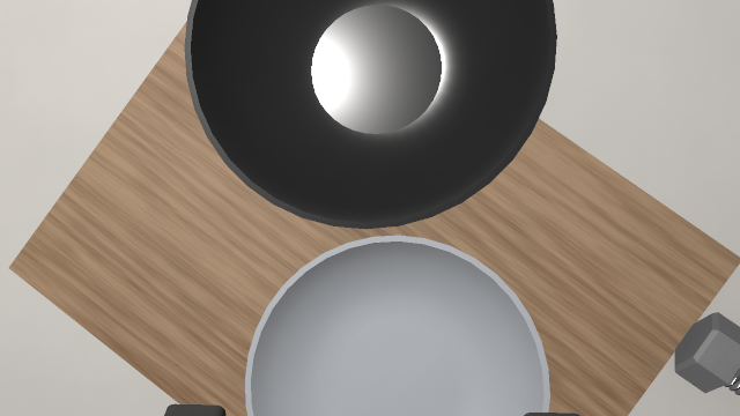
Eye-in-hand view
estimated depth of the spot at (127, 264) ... 40.8 centimetres
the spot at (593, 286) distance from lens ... 38.3 centimetres
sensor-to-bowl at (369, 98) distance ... 39.6 centimetres
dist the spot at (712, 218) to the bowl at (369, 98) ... 18.7 centimetres
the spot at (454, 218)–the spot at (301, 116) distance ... 9.8 centimetres
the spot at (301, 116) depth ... 39.7 centimetres
